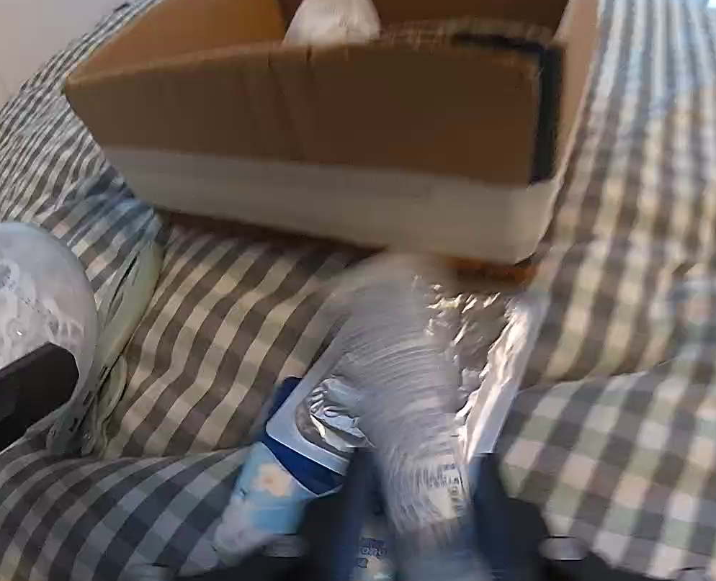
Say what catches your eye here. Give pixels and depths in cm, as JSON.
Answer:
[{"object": "silver foil pack", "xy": [488, 327], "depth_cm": 14.1}, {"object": "white tube", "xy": [416, 413], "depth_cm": 11.3}]

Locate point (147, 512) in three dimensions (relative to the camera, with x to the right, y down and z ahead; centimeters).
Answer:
(-7.8, 7.4, 13.1)

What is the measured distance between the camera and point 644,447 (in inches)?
4.33

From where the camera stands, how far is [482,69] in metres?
0.094

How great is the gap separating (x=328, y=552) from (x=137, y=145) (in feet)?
0.597

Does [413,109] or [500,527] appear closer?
[500,527]

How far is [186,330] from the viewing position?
7.65 inches

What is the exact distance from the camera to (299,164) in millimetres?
150

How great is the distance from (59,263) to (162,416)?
3.59 inches

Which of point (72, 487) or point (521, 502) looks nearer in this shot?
point (521, 502)

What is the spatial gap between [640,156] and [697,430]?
0.497ft

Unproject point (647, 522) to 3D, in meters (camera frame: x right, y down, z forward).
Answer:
(0.082, 0.065, 0.095)

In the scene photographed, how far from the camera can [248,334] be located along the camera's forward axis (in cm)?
18.6

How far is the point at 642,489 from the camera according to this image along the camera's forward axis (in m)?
0.102

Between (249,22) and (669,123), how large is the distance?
27.7 cm

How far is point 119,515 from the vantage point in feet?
0.429

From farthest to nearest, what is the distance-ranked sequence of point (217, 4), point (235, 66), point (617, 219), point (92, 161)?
point (92, 161), point (217, 4), point (617, 219), point (235, 66)

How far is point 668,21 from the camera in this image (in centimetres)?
26.5
